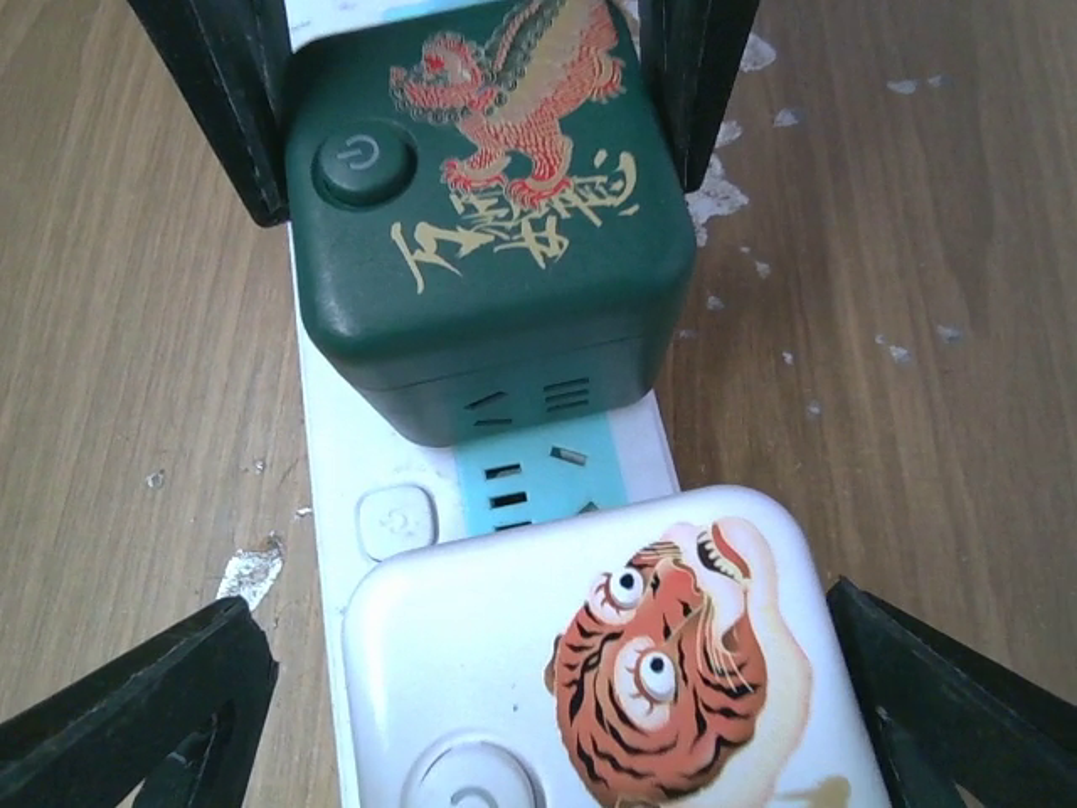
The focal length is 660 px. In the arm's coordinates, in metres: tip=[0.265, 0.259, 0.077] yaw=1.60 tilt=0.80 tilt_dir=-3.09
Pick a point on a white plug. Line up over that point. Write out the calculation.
White plug: at (623, 675)
Where the gripper would land: (544, 633)
Offset right in the picture ~ 0.009 m
Offset up in the picture ~ -0.004 m
Picture right, in the arm's axes = (cos(yaw), sin(yaw)) = (cos(1.60), sin(1.60)) = (-0.029, 1.000)
Picture up, in the arm's axes = (-sin(yaw), cos(yaw)) = (-1.000, -0.029)
Move = offset right * picture right + offset up * picture up = 0.009 * (-0.029, 1.000) + (-0.004) * (-1.000, -0.029) = (0.004, 0.009) m
Goal = tip + move = (0.265, 0.259) + (0.004, 0.009) = (0.269, 0.268) m
Distance to move = sqrt(0.004**2 + 0.009**2) = 0.010 m
Lined up already (within 0.02 m)? 0.010 < 0.02, so yes
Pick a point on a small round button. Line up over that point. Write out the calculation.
Small round button: at (396, 519)
Where the gripper would land: (544, 633)
Offset right in the picture ~ -0.031 m
Offset up in the picture ~ 0.023 m
Picture right, in the arm's axes = (cos(yaw), sin(yaw)) = (cos(1.60), sin(1.60)) = (-0.029, 1.000)
Picture up, in the arm's axes = (-sin(yaw), cos(yaw)) = (-1.000, -0.029)
Move = offset right * picture right + offset up * picture up = -0.031 * (-0.029, 1.000) + 0.023 * (-1.000, -0.029) = (-0.022, -0.032) m
Goal = tip + move = (0.265, 0.259) + (-0.022, -0.032) = (0.243, 0.227) m
Distance to move = sqrt((-0.022)**2 + (-0.032)**2) = 0.039 m
Lined up already (within 0.02 m)? 0.039 >= 0.02, so no
